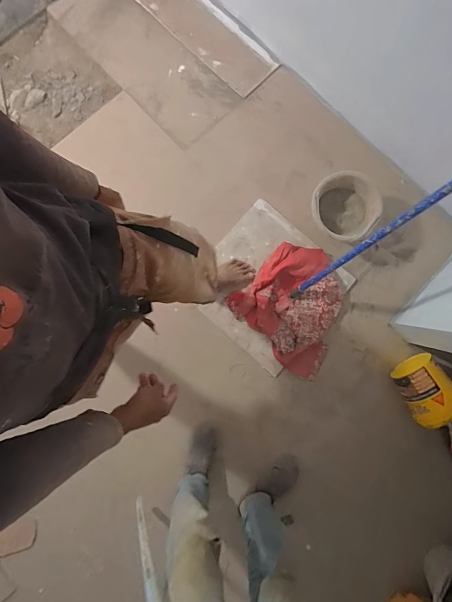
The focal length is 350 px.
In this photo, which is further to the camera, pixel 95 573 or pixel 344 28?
pixel 95 573

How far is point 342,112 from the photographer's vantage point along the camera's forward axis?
1.30 m

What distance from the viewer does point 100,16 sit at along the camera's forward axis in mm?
1373

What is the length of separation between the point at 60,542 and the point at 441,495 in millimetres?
1431

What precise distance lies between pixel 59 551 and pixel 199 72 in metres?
1.85

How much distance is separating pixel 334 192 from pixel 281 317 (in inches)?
20.36

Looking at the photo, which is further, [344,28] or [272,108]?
[272,108]

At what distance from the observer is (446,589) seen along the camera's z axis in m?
1.20

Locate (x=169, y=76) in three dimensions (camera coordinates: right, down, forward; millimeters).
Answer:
(-232, -931, 1358)

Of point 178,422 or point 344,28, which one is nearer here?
point 344,28

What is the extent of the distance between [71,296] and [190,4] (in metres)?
1.56

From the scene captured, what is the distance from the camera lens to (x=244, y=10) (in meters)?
1.24

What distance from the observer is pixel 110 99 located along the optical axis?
138.6cm

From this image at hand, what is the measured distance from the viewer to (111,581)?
130.1 centimetres

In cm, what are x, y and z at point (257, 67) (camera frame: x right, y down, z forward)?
(13.0, -95.7, 131.4)

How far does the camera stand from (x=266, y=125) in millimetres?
1344

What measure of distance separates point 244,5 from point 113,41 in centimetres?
56.0

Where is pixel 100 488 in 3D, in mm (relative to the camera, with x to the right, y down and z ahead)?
(-433, 646, 1357)

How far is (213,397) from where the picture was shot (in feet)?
4.43

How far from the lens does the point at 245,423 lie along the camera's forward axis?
1.35 metres

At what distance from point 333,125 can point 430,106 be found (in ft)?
1.20
